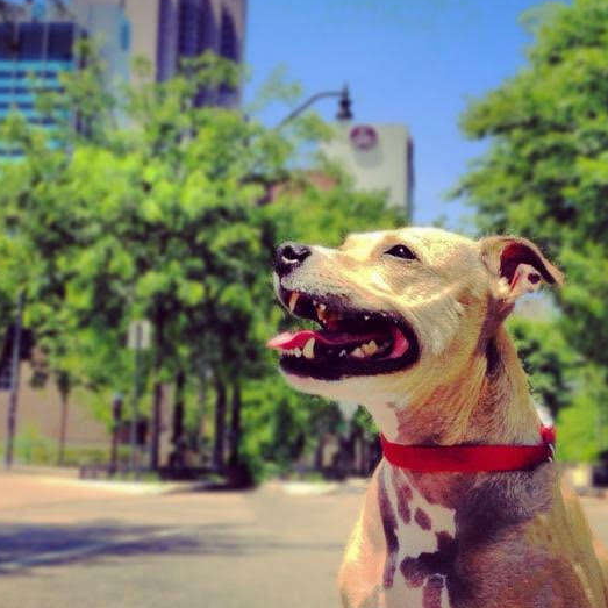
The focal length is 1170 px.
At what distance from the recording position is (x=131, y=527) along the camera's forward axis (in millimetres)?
26640

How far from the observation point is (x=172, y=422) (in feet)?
12.0

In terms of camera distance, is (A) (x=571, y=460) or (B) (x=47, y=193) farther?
(B) (x=47, y=193)

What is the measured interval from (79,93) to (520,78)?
47934mm

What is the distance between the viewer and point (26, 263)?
2.33 metres

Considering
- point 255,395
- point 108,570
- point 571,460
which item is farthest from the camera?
point 108,570

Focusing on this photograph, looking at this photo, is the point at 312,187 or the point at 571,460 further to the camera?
the point at 312,187

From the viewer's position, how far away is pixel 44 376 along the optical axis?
78136 mm

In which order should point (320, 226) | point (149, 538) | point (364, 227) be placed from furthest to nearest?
point (149, 538)
point (320, 226)
point (364, 227)

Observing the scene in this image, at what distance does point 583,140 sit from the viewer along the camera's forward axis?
190 centimetres

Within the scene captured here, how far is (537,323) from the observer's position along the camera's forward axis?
887 millimetres

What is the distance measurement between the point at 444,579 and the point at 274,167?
1.15 meters

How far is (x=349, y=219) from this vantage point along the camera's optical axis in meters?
1.34

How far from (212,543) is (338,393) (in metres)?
23.1

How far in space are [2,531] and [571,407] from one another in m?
24.9

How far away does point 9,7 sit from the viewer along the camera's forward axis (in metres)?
13.6

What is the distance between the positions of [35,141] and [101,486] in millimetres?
16254

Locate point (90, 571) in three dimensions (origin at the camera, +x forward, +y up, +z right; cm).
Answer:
(1864, -427, -342)

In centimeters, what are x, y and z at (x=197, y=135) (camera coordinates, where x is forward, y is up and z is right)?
(309, 44, -28)

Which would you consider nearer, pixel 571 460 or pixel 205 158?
pixel 571 460

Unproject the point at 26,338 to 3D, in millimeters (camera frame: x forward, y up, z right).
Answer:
(76103, -2274, -18093)

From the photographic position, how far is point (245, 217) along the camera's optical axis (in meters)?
2.09

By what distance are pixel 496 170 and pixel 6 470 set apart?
53.9 meters
